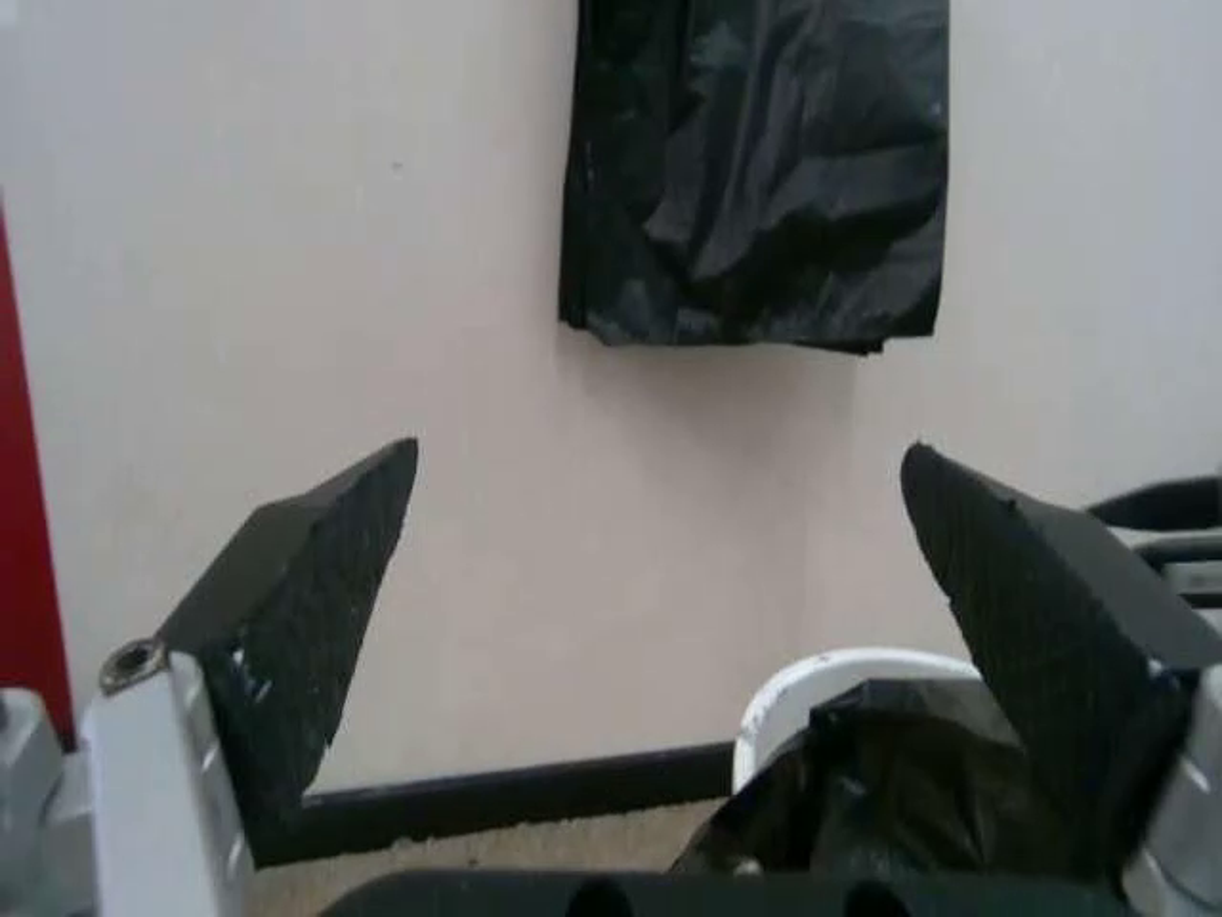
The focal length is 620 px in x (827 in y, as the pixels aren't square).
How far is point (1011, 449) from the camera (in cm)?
70.5
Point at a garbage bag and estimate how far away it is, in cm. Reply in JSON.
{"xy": [757, 180], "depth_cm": 50.9}
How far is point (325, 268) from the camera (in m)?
0.509
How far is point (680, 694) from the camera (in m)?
0.677
